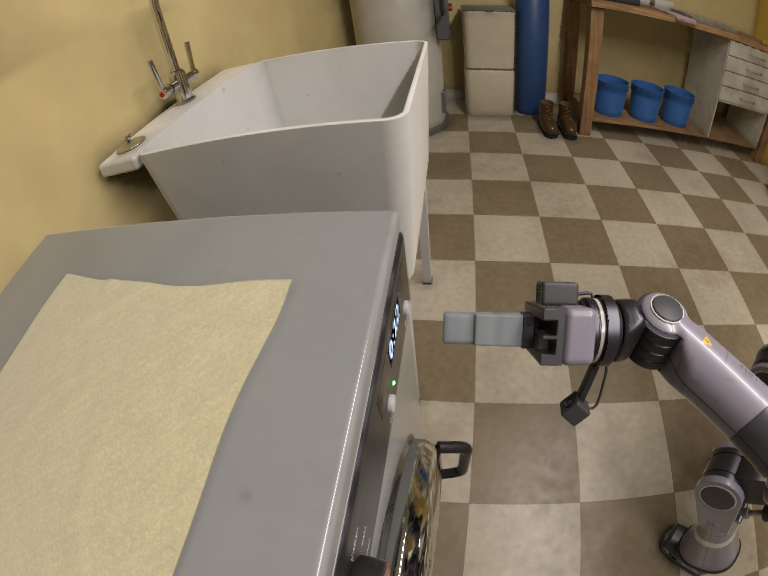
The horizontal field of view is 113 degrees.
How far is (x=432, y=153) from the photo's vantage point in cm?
214.6

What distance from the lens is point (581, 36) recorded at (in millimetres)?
2146

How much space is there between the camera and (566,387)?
42.58 inches

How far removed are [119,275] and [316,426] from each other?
28.8 cm

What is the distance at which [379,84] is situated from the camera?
3.109 feet

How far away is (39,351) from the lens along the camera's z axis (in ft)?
0.932

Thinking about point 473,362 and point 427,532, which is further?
point 473,362

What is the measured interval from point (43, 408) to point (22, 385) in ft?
0.196

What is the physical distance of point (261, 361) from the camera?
254mm

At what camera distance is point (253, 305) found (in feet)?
0.953

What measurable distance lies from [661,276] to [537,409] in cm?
83.8

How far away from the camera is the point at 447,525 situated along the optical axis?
2.832 ft

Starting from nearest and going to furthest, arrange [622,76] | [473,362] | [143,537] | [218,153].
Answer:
[143,537], [218,153], [473,362], [622,76]

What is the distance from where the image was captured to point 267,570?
0.159 m

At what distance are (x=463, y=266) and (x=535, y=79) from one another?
65.35 inches

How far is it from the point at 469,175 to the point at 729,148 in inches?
89.29

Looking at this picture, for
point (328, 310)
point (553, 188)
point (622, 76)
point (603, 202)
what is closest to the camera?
point (328, 310)

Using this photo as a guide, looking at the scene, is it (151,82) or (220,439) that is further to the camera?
(151,82)

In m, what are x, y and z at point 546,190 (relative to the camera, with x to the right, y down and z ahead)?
(0.808, -0.485, 1.784)

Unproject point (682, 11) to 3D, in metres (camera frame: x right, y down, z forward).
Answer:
(2.064, -1.912, 1.640)

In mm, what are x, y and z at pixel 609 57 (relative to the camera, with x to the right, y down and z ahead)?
(1671, -1708, 2200)

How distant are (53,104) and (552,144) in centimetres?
237.3

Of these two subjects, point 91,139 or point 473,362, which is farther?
point 473,362
